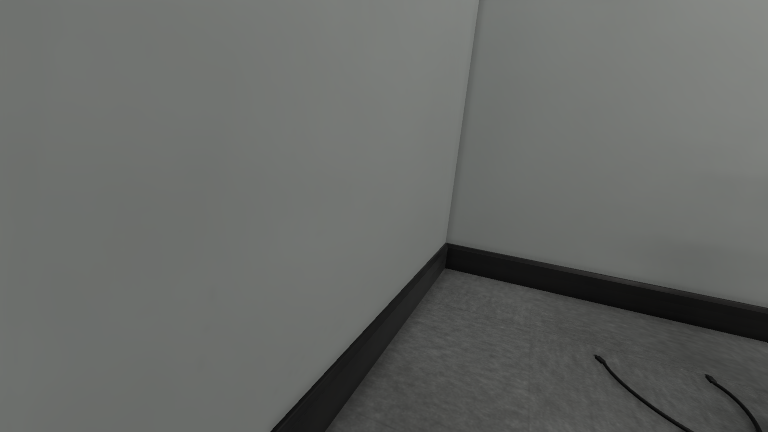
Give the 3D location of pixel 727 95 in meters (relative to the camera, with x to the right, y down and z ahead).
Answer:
(0.955, -0.335, 0.958)

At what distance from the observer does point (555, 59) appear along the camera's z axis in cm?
110.1

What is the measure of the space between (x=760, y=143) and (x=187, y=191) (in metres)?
1.38

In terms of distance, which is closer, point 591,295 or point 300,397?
point 300,397

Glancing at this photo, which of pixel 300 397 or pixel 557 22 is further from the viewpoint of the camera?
pixel 557 22

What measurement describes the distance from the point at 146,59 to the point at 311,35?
19.9 cm

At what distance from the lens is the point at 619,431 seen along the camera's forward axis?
0.63m

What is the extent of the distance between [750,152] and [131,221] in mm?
1409

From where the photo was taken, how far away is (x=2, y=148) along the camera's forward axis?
177mm

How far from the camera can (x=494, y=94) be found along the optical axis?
1189 millimetres

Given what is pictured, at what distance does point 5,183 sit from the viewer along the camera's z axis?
180mm

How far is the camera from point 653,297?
109.9 cm

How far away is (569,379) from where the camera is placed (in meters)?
0.76

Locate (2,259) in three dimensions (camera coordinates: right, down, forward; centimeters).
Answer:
(-20.4, 2.3, 18.4)

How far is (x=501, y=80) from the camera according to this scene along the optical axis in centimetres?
117.2

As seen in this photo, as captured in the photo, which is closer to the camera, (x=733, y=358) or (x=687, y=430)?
(x=687, y=430)

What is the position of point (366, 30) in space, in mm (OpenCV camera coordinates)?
(-25, -269, 499)

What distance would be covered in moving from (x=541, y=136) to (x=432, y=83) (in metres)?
0.52

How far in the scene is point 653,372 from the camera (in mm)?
815

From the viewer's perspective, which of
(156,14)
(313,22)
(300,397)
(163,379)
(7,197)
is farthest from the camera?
(300,397)

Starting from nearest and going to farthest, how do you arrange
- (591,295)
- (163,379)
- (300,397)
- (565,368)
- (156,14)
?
(156,14) → (163,379) → (300,397) → (565,368) → (591,295)

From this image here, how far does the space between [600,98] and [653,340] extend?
28.58 inches

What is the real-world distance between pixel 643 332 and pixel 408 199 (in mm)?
810
